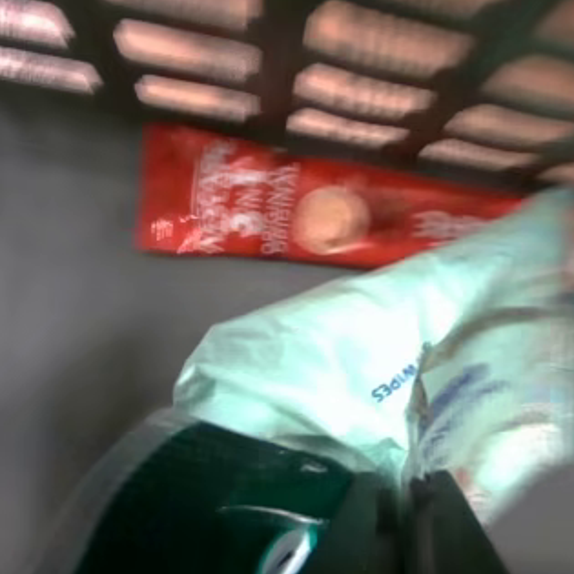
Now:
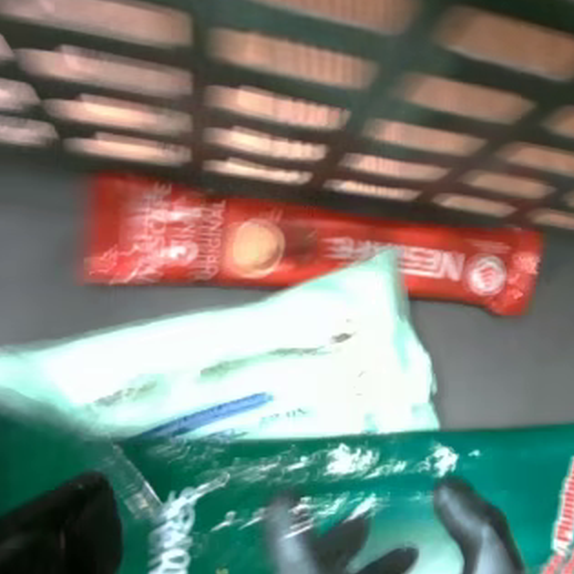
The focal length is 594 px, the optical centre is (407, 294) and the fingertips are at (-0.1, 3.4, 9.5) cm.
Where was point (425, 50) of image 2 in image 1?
out of view
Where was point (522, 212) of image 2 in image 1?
out of view
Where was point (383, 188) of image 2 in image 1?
[491, 153]
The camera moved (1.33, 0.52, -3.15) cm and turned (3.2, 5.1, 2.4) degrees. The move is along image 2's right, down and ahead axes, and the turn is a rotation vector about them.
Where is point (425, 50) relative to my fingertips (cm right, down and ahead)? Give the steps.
Same point in image 1: out of view, so can't triangulate
Estimated depth ≈ 10.6 cm
Right of the camera = (x − centre x) × depth ÷ focal length = (425 − 407) × 10.6 ÷ 594 = 0.3 cm
Down from the camera = (y − centre y) × depth ÷ focal length = (50 − 294) × 10.6 ÷ 594 = -4.4 cm
Offset = (right, down, depth) − fingertips = (0.3, -4.4, 10.6) − (-0.1, 3.4, 9.5) = (0.4, -7.8, 1.1) cm
If I closed now, would that point be between the fingertips? no
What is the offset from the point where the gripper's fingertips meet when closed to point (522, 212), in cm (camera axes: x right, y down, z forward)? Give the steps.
Same point in image 1: out of view, so can't triangulate
Estimated depth ≈ 19.6 cm
Right of the camera = (x − centre x) × depth ÷ focal length = (522 − 407) × 19.6 ÷ 594 = 3.8 cm
Down from the camera = (y − centre y) × depth ÷ focal length = (212 − 294) × 19.6 ÷ 594 = -2.7 cm
Offset = (right, down, depth) − fingertips = (3.8, -2.7, 19.6) − (-0.1, 3.4, 9.5) = (3.9, -6.1, 10.1) cm
If I closed now, would that point be between the fingertips? no
